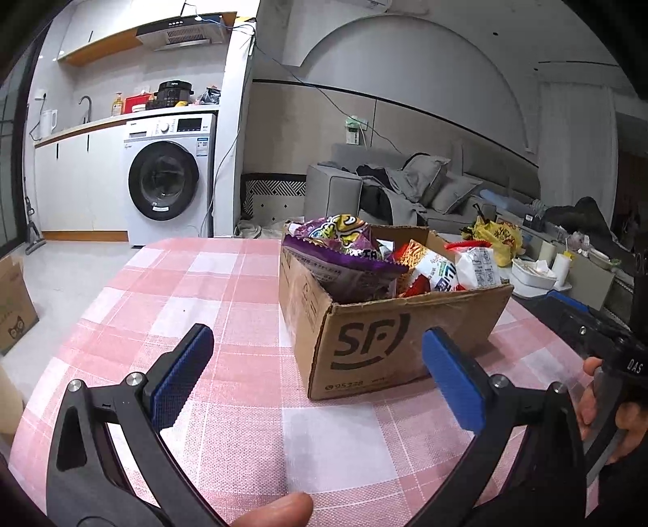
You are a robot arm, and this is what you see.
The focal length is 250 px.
Which is at a greater distance from the camera, the spot at [265, 183] or the spot at [250, 417]?
1: the spot at [265, 183]
2: the spot at [250, 417]
1
depth of the spot at [201, 303] relative to the spot at [261, 453], how much more
1: 49 mm
2: 209 mm
3: 101 mm
2
Verify: the spot at [273, 363] has smaller depth from the camera than the spot at [468, 139].
1: Yes
2: No
1
What's the z-distance of the spot at [396, 394] from the camera?
1: 139 mm
2: 481 mm
3: 258 mm
3
